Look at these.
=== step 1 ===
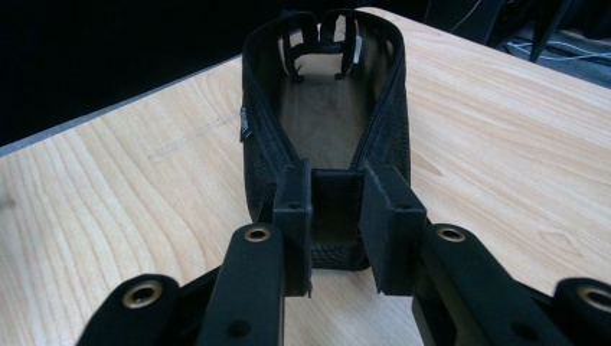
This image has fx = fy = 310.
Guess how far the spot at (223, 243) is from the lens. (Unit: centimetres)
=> That's 18.2 cm.
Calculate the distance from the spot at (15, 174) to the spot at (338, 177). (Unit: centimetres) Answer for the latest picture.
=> My estimate is 25.3 cm.
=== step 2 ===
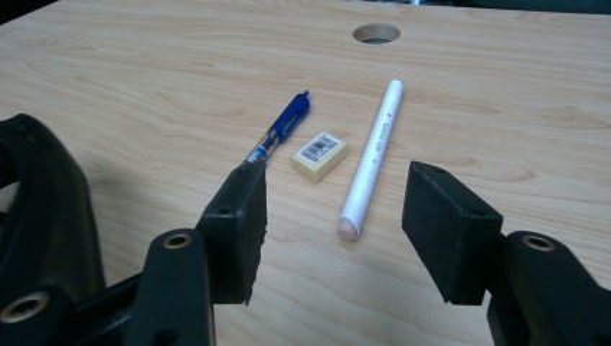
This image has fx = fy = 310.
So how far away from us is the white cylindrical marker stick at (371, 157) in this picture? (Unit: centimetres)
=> Approximately 19.6 cm.
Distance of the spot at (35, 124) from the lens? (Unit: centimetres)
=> 17.4 cm.
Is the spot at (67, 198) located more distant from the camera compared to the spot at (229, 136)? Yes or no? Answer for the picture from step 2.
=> no
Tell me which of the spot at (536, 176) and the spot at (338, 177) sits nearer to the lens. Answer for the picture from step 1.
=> The nearer one is the spot at (338, 177).
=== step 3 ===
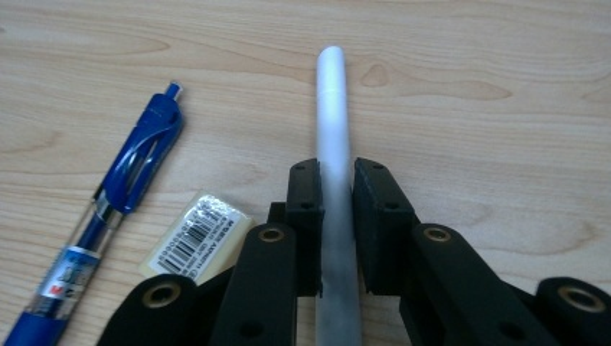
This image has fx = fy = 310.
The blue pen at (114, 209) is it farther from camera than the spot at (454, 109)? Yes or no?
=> no
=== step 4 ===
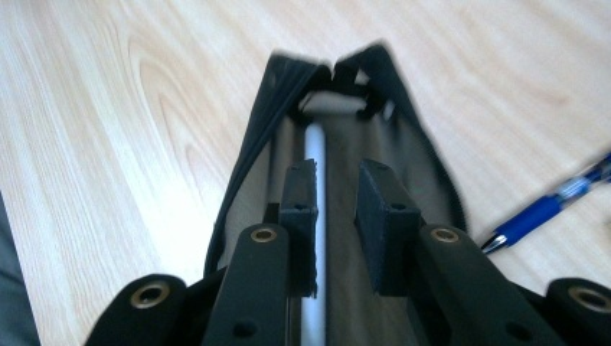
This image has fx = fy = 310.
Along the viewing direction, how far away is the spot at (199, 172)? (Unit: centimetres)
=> Depth: 20.8 cm.
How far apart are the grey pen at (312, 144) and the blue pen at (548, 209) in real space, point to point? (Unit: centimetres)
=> Roughly 13.9 cm in a straight line.
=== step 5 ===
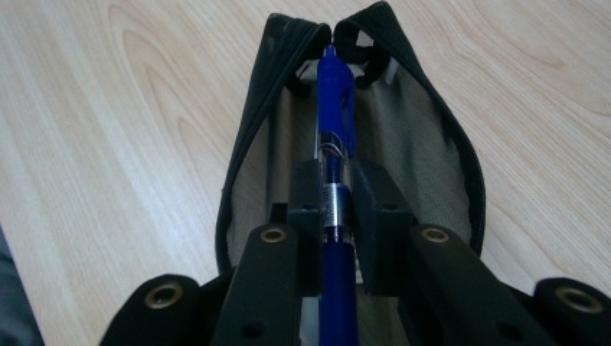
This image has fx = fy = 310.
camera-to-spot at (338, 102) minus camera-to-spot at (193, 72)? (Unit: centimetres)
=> Close to -7.5 cm.
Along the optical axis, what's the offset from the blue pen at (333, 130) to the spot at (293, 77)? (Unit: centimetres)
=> It's 6.4 cm farther away.
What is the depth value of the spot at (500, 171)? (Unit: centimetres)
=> Close to 18.5 cm.
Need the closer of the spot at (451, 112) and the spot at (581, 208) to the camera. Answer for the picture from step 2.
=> Going with the spot at (581, 208).
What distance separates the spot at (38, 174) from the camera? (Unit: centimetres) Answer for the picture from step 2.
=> About 12.4 cm from the camera.
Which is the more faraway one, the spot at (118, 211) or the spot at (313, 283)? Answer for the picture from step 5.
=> The spot at (118, 211) is the farther one.
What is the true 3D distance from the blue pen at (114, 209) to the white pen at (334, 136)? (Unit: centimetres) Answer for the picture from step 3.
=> 8.0 cm or so.
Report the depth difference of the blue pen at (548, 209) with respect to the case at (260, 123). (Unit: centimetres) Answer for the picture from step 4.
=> Roughly 3.9 cm.
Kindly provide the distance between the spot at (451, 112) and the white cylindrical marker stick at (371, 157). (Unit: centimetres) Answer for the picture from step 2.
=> roughly 8.7 cm
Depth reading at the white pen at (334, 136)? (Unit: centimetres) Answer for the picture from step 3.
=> Close to 10.3 cm.
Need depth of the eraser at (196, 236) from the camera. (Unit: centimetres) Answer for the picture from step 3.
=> The depth is 9.7 cm.
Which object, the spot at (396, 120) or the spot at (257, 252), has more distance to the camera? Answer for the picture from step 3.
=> It would be the spot at (396, 120).
